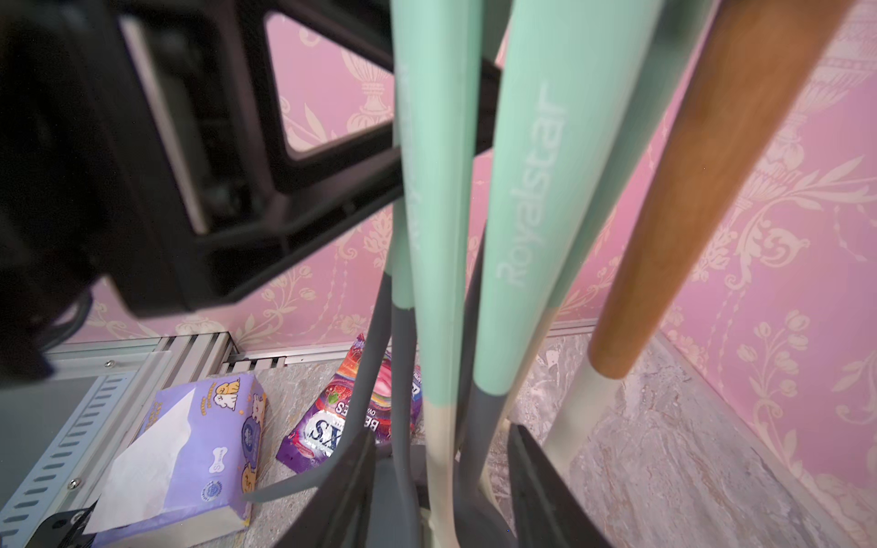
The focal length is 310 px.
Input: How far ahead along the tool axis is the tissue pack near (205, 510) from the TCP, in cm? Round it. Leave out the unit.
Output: 9
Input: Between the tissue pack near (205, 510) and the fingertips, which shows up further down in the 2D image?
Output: the tissue pack near (205, 510)
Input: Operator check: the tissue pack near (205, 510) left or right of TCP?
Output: left
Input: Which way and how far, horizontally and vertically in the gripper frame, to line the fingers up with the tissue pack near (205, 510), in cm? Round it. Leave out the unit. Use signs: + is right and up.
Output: [-20, -20]
